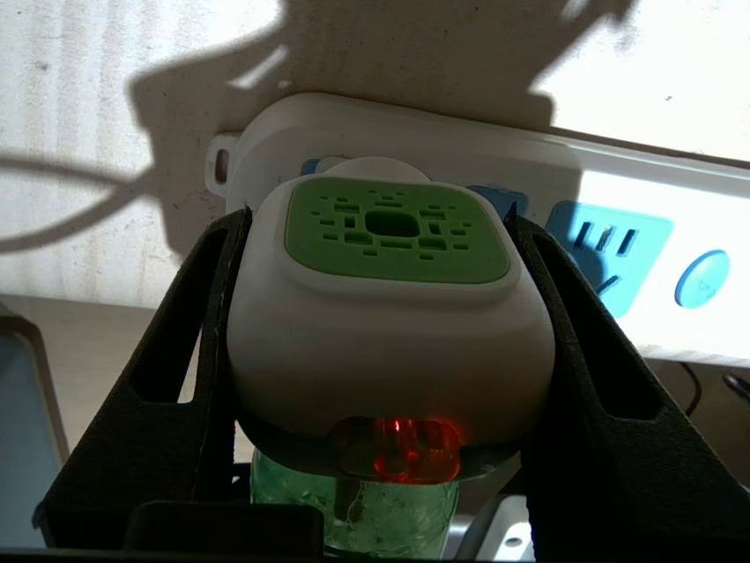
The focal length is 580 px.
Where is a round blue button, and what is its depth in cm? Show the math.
Location: (706, 274)
Edges: (681, 305), (725, 251)
Size in pixels = sqrt((725 - 681)**2 + (305 - 251)**2) = 70 px
Physical size ~ 1.9 cm
Distance = focal length * physical size / size in pixels = 580 * 1.9 / 70 = 15.7 cm
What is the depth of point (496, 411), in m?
0.083
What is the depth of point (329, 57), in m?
0.153
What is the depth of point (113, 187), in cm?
18.0
